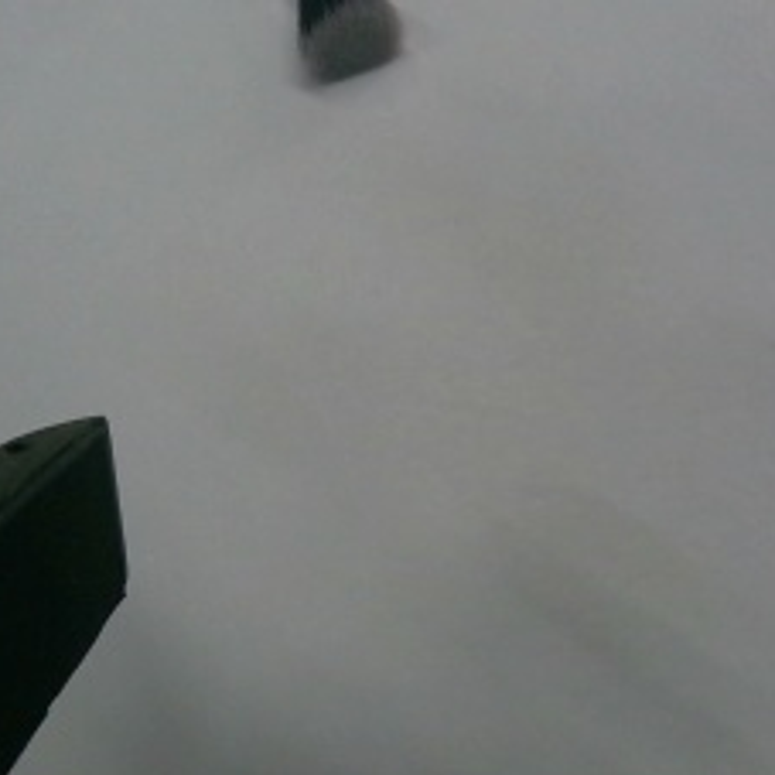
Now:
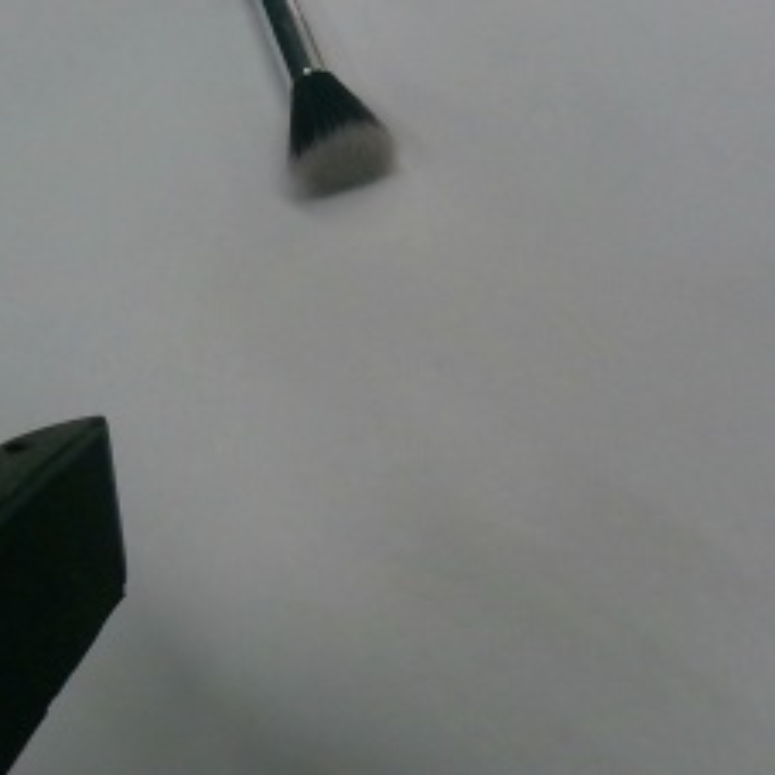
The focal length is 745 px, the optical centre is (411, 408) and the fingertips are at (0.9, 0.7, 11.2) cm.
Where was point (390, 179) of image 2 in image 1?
[399, 63]
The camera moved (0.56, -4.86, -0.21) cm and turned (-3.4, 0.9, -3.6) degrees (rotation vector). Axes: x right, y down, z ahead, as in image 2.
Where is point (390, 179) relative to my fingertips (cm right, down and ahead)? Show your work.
Match in image 1: (399, 63)
Lens distortion: small
Without the rotation = (399, 63) rotated by (3.4, -0.9, 3.6) degrees = (411, 7)
Parallax in y = 7 − 179 = -172 px
Pixels from centre = 7 − 408 = -401 px
Depth = (focal length × move down − pixels from centre × move ahead) / parallax = (745 × (-4.86) − (-401) × (-0.21)) / (-172) = (-3620.7 − 84.21) / (-172) = -3704.91 / (-172) = 21.5 cm
Right of the camera = (x − centre x) × depth / focal length = (390 − 411) × 21.5 / 745 = -0.6 cm
Down from the camera = (y − centre y) × depth / focal length = (179 − 408) × 21.5 / 745 = -6.6 cm
From the fingertips = (right, down, depth) − fingertips = (-0.6, -6.6, 21.5) − (0.9, 0.7, 11.2) = (-1.5, -7.3, 10.3) cm
Is that point where the fingertips would close? no
